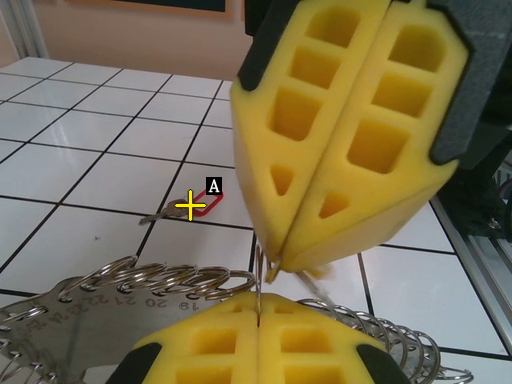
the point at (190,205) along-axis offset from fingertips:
22 centimetres
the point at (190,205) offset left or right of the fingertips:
7 centimetres left
